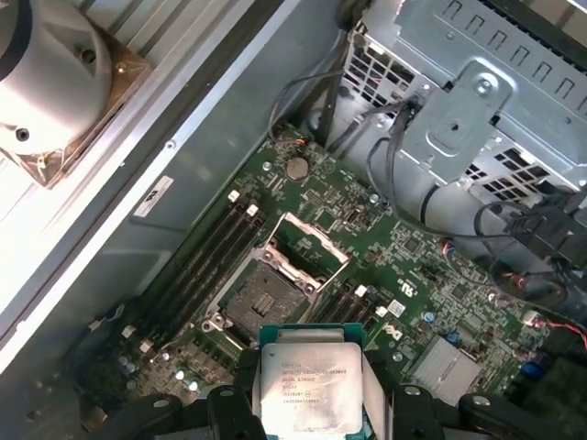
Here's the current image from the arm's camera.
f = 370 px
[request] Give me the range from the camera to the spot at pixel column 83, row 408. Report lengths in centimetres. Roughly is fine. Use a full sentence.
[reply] The spot at pixel column 83, row 408 lies at roughly 30 centimeters from the camera.
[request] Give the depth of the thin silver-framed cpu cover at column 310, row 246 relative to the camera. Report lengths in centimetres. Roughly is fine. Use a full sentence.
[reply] The thin silver-framed cpu cover at column 310, row 246 has a depth from the camera of 33 centimeters.
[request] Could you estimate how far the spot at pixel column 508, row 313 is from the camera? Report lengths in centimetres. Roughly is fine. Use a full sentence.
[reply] The distance between the lens and the spot at pixel column 508, row 313 is 32 centimeters.
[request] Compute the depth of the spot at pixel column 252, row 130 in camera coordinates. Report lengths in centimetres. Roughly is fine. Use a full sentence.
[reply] Relative to the camera, the spot at pixel column 252, row 130 sits at a depth of 30 centimeters.
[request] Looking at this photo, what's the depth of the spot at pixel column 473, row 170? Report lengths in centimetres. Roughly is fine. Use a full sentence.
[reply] The estimated depth of the spot at pixel column 473, row 170 from the camera is 32 centimeters.
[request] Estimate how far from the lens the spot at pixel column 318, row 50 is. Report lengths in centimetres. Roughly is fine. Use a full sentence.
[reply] The picture puts the spot at pixel column 318, row 50 at a depth of 30 centimeters.
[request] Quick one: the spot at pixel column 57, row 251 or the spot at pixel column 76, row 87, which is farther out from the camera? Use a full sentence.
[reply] Between the spot at pixel column 57, row 251 and the spot at pixel column 76, row 87, the one that lies farther from the camera is the spot at pixel column 76, row 87.
